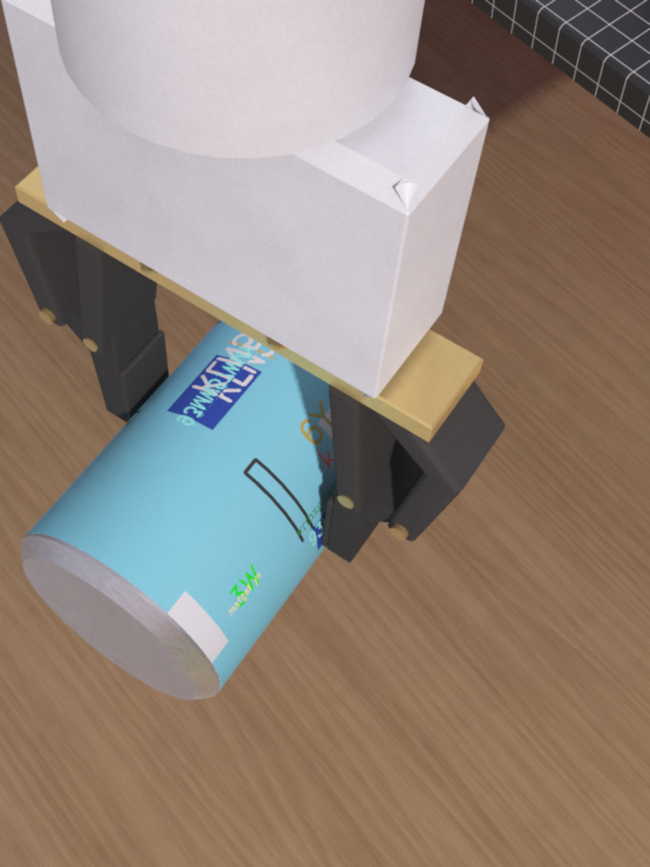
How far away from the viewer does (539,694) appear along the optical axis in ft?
4.52

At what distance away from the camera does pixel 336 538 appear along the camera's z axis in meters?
0.30

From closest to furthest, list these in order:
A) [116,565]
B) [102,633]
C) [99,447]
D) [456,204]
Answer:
1. [456,204]
2. [116,565]
3. [102,633]
4. [99,447]

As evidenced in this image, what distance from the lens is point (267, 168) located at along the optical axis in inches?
7.65

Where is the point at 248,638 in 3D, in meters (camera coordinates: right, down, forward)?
(-0.020, 0.054, 0.296)

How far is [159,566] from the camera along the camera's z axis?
27.6 centimetres

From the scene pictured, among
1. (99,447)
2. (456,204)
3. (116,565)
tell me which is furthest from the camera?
(99,447)

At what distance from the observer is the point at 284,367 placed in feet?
1.00

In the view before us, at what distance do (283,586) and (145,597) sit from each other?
4.4cm

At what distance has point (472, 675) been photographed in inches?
54.72

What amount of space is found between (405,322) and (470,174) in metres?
0.03

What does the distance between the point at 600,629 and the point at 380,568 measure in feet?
0.94

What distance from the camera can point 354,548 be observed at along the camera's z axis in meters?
0.30

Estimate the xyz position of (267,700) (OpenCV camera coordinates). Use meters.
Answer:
(-0.070, 0.326, 1.379)

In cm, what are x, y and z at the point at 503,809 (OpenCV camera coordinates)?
(20.7, 43.6, 131.3)

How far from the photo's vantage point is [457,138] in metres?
0.19

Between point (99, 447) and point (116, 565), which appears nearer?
point (116, 565)

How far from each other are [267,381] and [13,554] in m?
1.25

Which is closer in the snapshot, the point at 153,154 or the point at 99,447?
the point at 153,154

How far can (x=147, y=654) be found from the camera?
294mm

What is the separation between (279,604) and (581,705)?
45.13 inches

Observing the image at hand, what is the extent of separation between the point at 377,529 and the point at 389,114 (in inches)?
51.65
